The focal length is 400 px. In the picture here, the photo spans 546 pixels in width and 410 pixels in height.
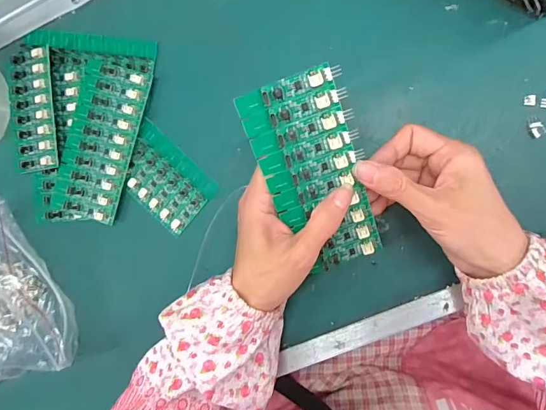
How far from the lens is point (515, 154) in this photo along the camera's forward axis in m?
0.311

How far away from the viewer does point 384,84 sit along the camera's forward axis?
33.2cm

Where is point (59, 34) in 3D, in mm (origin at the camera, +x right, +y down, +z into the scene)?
(-205, -164, 386)

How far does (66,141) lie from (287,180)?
22.8cm

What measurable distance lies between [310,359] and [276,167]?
0.172 meters

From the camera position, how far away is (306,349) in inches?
13.28

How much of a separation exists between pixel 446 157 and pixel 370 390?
0.305 m

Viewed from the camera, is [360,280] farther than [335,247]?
Yes

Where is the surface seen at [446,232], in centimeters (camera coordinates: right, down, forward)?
(11.2, 1.8, 25.2)

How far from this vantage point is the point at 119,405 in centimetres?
32.1

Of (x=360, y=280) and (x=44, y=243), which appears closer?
(x=360, y=280)

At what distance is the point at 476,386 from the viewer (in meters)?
0.450

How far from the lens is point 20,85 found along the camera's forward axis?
1.249 ft

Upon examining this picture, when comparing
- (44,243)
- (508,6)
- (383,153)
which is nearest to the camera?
(383,153)

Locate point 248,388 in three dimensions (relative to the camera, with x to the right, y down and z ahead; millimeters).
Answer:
(-19, 140, 308)

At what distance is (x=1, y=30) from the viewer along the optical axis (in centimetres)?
40.0

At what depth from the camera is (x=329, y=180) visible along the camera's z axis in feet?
0.887

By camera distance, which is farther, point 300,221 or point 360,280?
point 360,280

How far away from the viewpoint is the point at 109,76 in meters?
0.361

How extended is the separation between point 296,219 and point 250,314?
75 mm

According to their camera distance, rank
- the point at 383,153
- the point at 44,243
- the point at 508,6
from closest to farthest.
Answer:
the point at 383,153 < the point at 508,6 < the point at 44,243

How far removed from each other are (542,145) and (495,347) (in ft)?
0.524

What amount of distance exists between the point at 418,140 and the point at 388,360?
29.6 cm
